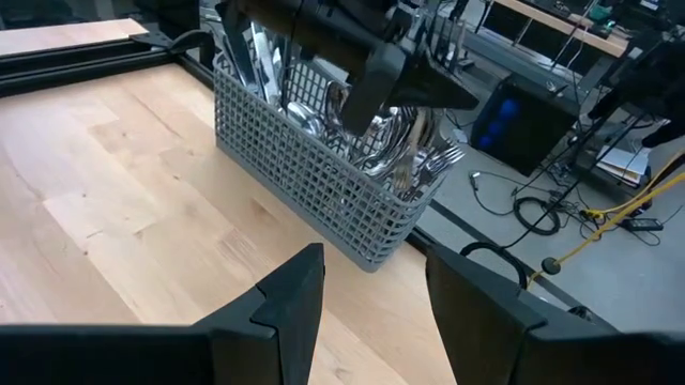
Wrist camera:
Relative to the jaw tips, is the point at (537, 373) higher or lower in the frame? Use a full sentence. In the frame, the point at (537, 373) appears lower than the jaw tips.
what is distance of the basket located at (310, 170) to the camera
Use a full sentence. The camera depth at the basket located at (310, 170) is 41 cm.
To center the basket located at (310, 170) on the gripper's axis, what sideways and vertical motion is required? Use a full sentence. It's 5 cm to the left and 6 cm down in the gripper's frame.
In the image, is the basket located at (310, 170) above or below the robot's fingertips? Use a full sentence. The basket located at (310, 170) appears above the robot's fingertips in the image.
